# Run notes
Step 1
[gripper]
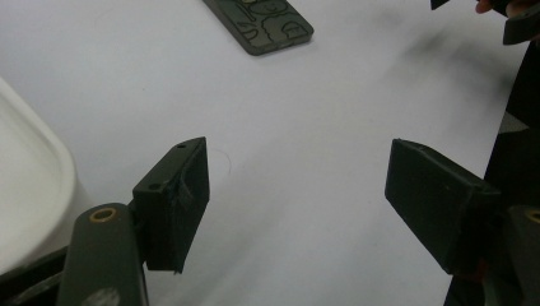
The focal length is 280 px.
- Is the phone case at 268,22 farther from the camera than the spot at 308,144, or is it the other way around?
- the phone case at 268,22
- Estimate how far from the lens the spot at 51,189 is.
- 15.7 cm
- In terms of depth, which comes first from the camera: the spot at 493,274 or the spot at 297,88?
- the spot at 493,274
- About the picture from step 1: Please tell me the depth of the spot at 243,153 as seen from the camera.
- 19.6 cm
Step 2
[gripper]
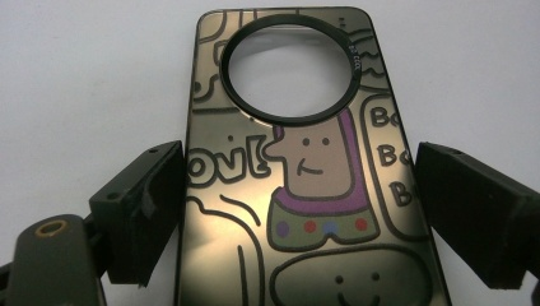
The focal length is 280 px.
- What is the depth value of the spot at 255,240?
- 7.6 cm
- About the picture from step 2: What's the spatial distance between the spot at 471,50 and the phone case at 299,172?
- 11.8 cm
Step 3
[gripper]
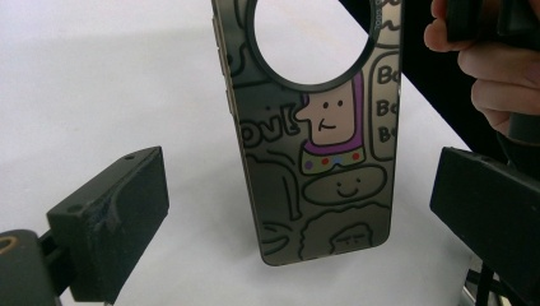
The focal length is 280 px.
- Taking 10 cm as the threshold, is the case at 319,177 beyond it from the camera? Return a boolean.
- true
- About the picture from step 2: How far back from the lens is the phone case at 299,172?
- 8.4 cm
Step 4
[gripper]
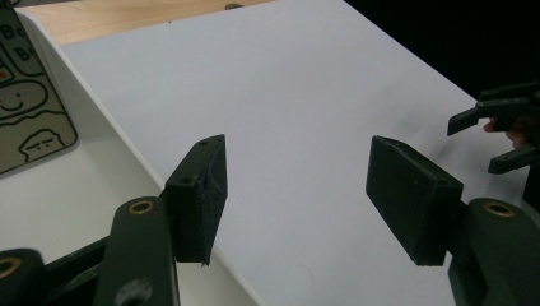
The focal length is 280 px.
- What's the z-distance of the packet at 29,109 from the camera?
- 19.0 cm
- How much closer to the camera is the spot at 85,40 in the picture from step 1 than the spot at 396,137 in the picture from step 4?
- 16.2 cm
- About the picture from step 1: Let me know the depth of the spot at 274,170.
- 19.5 cm
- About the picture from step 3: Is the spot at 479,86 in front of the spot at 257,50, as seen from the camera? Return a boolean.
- false
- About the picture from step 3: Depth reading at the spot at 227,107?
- 23.7 cm
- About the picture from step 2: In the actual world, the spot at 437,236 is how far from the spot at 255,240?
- 5.7 cm
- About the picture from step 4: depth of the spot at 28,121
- 19.3 cm
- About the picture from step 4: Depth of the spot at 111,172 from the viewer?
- 20.1 cm
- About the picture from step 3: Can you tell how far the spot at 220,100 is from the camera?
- 23.8 cm
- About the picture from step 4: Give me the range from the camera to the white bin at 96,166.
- 21.9 cm
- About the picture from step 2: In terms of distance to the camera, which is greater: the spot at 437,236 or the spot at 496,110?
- the spot at 496,110
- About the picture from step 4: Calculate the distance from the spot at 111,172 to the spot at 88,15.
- 27.4 cm
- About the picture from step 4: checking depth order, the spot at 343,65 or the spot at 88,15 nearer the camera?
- the spot at 88,15
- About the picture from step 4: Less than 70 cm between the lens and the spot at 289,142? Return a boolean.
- true
